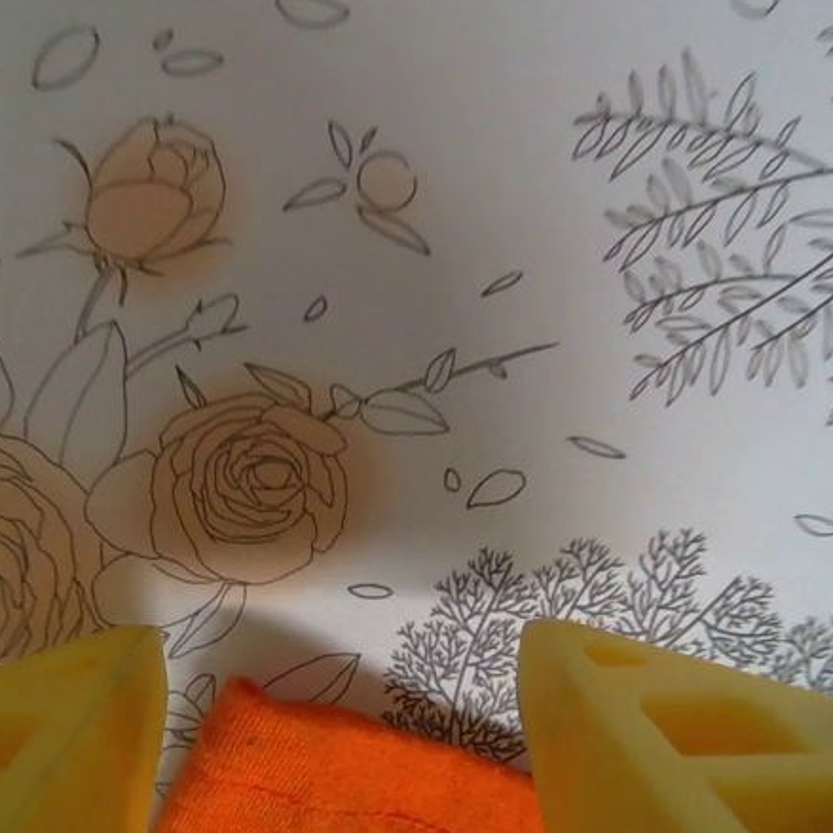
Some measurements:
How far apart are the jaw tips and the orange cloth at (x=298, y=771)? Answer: 22mm
